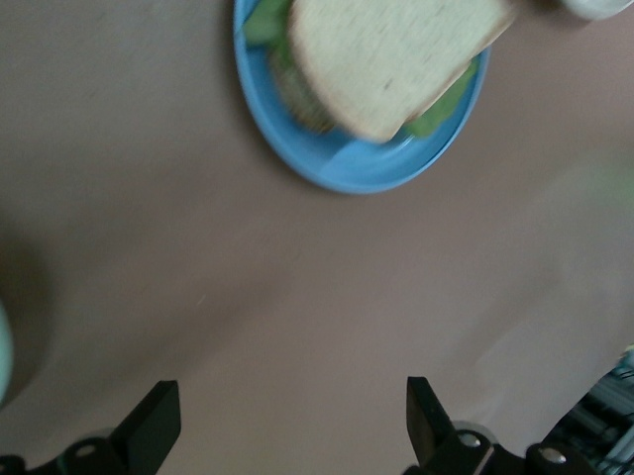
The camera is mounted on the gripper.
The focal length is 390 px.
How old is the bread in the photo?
Can't tell from the photo.
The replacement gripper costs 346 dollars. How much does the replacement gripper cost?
The replacement gripper costs 346 dollars.
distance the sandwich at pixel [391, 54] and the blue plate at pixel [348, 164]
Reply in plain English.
The segment joining the sandwich at pixel [391, 54] and the blue plate at pixel [348, 164] has a length of 0.087 metres.
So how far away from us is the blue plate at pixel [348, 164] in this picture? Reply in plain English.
The distance between the lens and the blue plate at pixel [348, 164] is 0.292 metres.
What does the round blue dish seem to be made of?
It looks like it's made of plastic.
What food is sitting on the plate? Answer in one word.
Sandwich
